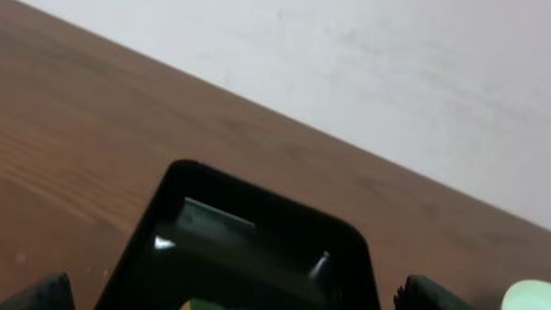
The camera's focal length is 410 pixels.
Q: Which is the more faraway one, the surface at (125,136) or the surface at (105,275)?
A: The surface at (125,136)
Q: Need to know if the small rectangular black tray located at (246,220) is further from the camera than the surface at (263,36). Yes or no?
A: No
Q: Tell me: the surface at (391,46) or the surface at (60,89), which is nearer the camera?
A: The surface at (60,89)
